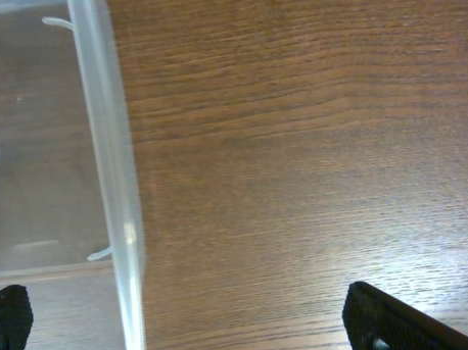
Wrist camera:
(1) In this image, how far are the gripper's fingertips from the container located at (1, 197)? In inches, please. Use a full sentence.
Solution: The gap from the gripper tips to the container is around 6.6 inches.
